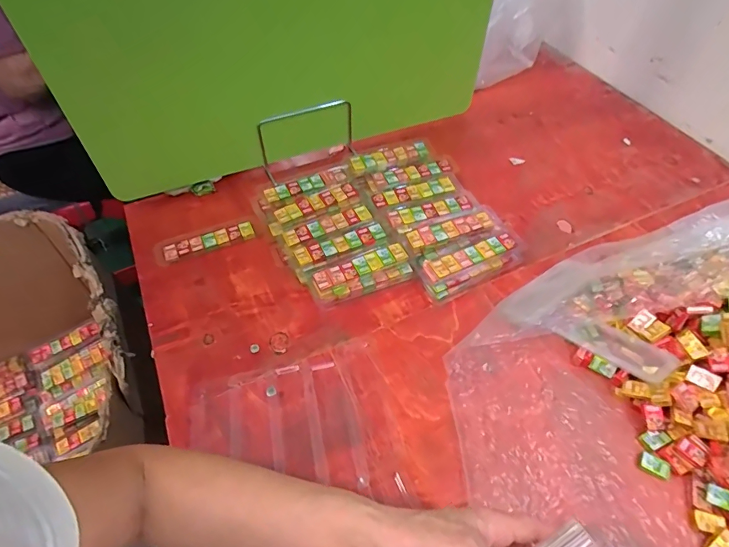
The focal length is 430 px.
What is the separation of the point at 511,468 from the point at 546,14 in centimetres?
95.3

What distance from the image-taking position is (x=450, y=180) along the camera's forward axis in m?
0.632

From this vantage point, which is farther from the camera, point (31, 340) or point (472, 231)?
point (31, 340)

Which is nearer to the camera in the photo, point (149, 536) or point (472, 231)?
point (149, 536)

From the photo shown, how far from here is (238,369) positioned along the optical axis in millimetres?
482

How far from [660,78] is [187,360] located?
93.5 centimetres

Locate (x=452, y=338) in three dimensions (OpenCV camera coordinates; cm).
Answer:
(10.3, 7.6, 50.6)

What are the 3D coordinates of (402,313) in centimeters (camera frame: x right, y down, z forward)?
(4.7, 4.9, 52.9)

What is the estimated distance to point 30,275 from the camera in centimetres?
76.1

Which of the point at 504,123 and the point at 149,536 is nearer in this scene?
the point at 149,536

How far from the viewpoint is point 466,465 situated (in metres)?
0.414

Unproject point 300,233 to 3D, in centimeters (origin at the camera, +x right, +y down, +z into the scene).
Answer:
(-8.3, -5.2, 56.0)

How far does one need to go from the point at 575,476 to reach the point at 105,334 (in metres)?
0.574

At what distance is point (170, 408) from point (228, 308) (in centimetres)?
13.3

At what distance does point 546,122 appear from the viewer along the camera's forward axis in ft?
2.614

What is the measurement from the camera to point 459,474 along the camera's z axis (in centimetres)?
40.9

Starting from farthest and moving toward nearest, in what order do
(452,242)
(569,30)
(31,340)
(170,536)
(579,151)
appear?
1. (569,30)
2. (31,340)
3. (579,151)
4. (452,242)
5. (170,536)

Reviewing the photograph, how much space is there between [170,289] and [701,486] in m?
0.606

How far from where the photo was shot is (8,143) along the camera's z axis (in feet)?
3.301

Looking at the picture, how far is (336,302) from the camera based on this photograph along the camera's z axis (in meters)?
0.524

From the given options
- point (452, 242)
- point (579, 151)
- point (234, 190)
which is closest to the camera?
point (452, 242)

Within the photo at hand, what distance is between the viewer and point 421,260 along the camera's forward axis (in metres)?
0.557

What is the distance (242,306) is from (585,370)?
0.409 meters
